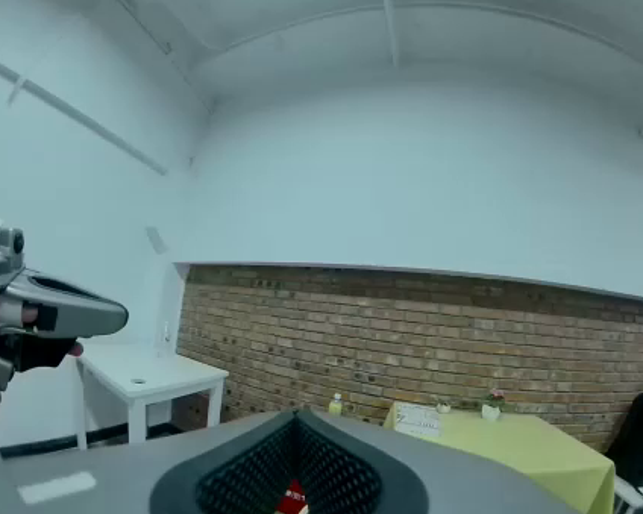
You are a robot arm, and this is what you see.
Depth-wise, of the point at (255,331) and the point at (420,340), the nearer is the point at (420,340).
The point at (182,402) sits 53 inches from the camera.
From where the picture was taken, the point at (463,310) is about 42 inches away.
